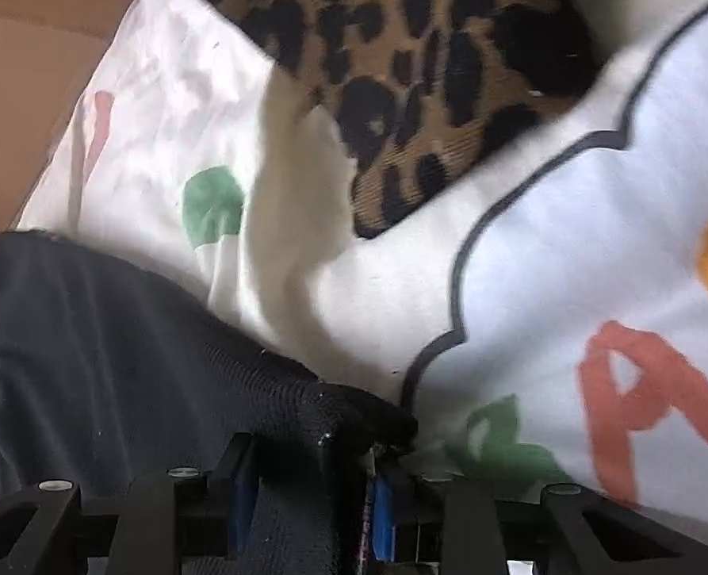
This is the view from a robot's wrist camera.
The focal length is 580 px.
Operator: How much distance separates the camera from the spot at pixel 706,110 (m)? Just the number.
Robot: 0.103
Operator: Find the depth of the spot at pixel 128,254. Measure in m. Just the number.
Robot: 0.325
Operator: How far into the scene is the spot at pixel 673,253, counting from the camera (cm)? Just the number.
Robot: 10.9
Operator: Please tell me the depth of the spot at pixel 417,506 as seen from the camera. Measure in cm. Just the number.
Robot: 9.4
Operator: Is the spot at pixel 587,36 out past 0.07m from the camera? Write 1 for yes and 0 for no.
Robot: 1
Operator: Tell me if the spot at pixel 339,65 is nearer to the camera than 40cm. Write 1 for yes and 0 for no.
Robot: 1
